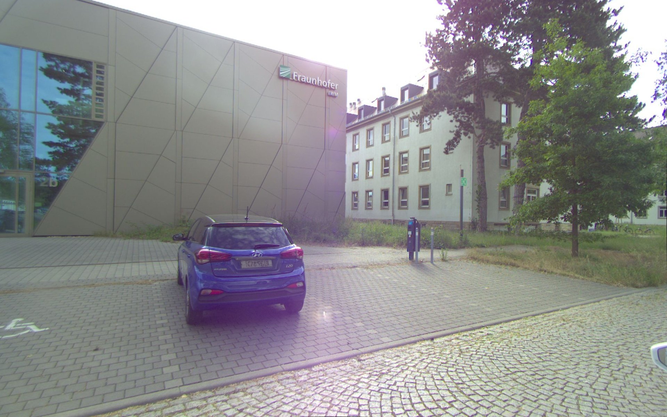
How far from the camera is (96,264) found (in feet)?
28.1

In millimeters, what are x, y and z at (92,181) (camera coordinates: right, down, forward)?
(-10636, -1253, 14957)

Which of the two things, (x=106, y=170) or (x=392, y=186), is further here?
(x=392, y=186)

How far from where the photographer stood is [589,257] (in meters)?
11.0

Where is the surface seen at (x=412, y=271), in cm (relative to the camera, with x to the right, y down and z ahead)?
(202, 154, 904)

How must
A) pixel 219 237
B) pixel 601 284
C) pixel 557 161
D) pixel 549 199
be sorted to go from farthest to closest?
pixel 557 161 → pixel 549 199 → pixel 601 284 → pixel 219 237

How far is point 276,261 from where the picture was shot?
488cm

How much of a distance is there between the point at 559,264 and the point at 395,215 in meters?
24.9

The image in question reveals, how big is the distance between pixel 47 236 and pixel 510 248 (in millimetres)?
18213

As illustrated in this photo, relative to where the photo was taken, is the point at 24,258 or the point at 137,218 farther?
the point at 137,218

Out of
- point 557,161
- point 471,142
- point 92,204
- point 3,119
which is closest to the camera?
point 557,161

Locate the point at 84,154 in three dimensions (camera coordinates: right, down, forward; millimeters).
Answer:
(-10900, -2347, 14795)

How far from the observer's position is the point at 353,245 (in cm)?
1388

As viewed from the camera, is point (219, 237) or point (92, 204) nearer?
point (219, 237)

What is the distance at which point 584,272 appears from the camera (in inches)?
372

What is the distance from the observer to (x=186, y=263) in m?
4.59

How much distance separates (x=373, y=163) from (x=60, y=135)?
32.0 m

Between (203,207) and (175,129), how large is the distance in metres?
3.87

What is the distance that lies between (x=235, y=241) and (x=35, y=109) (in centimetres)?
1485

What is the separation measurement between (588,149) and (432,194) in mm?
19310

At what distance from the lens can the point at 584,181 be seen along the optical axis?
11.0 meters

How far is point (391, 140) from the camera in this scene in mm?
35853

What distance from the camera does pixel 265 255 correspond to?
4.84 metres
